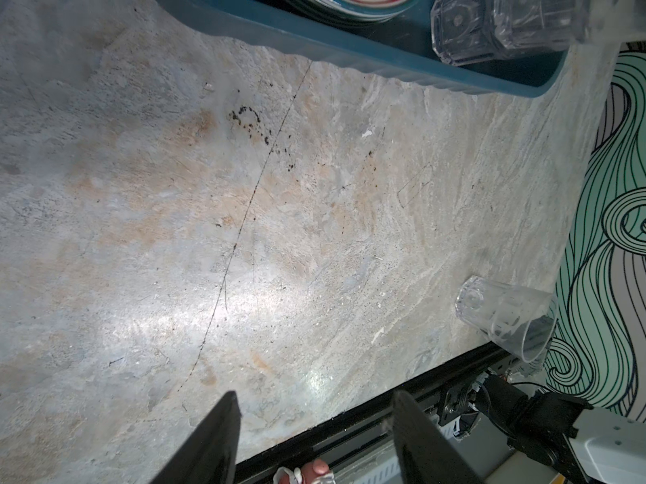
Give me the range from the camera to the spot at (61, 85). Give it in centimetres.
13.9 cm or so.

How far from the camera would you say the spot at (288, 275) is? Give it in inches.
Roughly 9.3 in.

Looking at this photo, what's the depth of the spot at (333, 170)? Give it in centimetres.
The camera is 23.6 cm from the spot at (333, 170).

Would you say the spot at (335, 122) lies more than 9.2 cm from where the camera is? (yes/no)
yes

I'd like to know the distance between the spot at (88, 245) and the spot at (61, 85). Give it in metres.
Around 0.080 m, point to point.

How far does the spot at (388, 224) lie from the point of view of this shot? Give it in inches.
Maybe 11.2 in.

